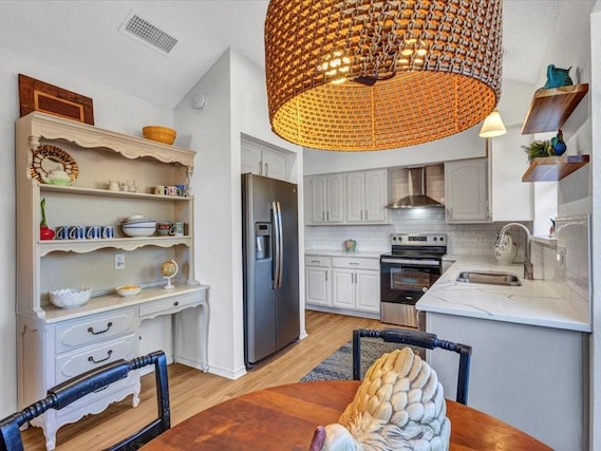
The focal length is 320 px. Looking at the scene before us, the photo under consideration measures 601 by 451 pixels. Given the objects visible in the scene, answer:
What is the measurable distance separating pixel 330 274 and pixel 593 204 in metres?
3.51

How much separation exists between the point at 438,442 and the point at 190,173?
9.34 ft

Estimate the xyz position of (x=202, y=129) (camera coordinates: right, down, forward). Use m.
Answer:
(-0.91, -0.89, 3.01)

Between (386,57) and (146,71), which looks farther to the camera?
(146,71)

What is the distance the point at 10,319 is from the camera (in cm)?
220

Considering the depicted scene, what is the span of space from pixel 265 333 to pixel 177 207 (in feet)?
4.83

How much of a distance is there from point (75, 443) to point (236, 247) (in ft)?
5.34

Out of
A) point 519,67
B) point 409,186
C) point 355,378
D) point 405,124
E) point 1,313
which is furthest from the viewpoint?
point 409,186

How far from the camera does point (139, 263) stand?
291 centimetres

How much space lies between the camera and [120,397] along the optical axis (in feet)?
7.50

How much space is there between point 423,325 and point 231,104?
2.30 meters

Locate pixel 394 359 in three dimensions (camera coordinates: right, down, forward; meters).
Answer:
(0.22, 0.31, 0.73)

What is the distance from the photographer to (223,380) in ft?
9.06

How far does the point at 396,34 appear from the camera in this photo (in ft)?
1.85

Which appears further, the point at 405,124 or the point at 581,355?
the point at 581,355

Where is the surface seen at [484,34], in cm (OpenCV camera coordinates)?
(36, -37, 62)

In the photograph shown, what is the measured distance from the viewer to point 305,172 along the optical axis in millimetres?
5093

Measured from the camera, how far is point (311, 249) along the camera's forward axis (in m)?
5.31

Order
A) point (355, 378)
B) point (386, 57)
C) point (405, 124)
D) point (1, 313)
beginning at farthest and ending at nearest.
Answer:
point (1, 313)
point (355, 378)
point (405, 124)
point (386, 57)

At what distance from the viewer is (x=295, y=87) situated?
657 millimetres

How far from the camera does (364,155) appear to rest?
4.58 meters

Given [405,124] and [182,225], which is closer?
[405,124]

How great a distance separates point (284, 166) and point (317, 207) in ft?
4.88
